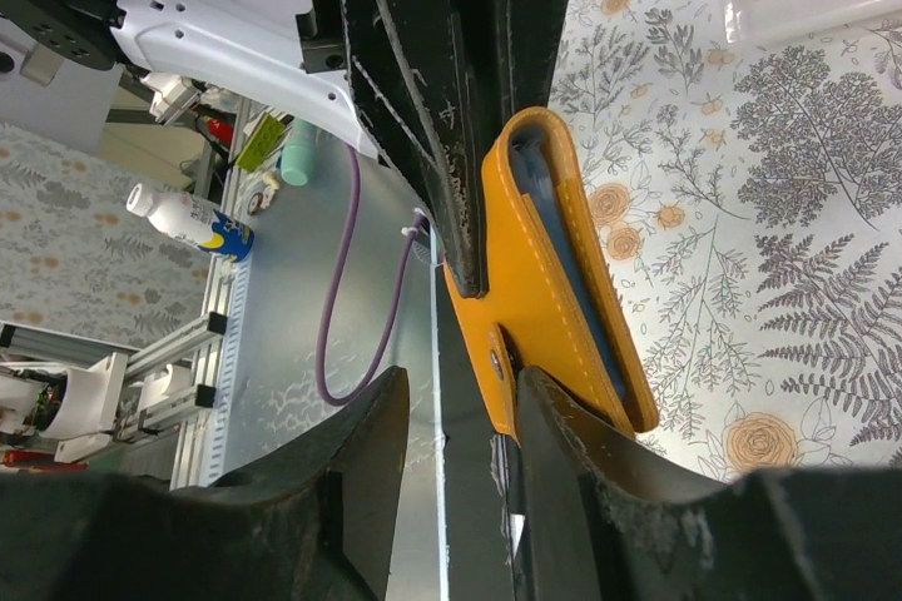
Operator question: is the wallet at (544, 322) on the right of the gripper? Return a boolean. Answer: True
